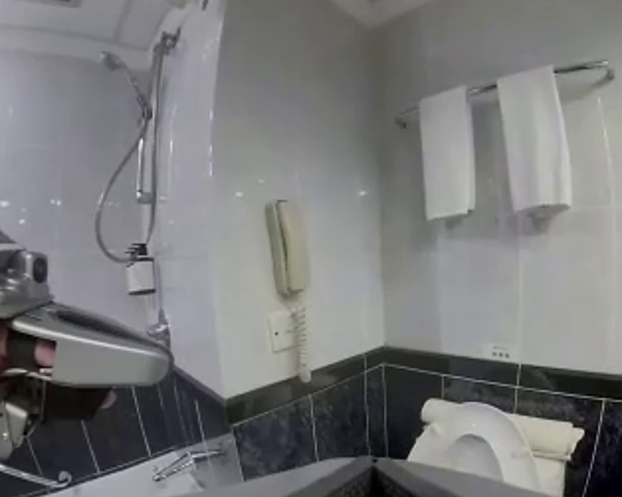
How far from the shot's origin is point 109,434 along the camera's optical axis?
99.8 centimetres

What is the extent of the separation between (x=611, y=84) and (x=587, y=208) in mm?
326

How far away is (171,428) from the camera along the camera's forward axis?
1079mm

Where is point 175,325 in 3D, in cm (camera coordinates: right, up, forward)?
(-40.0, -21.0, 84.5)

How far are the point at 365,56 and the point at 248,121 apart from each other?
0.594 metres

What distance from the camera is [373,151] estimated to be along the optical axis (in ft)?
3.281

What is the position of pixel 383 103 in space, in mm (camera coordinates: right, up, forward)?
(231, 508, 1002)

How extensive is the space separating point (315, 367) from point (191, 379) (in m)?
0.346

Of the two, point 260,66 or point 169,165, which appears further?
point 169,165

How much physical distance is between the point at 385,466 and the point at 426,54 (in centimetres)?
111.7

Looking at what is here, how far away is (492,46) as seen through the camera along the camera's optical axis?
2.329 ft

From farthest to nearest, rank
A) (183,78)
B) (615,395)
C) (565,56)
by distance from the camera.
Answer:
(183,78) → (565,56) → (615,395)

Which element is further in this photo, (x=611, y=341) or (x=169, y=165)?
(x=169, y=165)

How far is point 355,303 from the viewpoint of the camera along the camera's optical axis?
34.94 inches

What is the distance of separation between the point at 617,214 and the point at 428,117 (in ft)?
1.774

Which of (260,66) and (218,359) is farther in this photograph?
(260,66)

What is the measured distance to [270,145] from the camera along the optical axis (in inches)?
29.25

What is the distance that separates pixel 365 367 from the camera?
89.2 cm

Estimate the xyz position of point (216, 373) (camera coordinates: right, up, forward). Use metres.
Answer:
(-0.214, -0.264, 0.623)

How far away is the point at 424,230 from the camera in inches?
33.86

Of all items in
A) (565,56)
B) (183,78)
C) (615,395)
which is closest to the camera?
(615,395)

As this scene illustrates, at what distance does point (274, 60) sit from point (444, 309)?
82.8cm

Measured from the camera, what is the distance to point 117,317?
1096mm
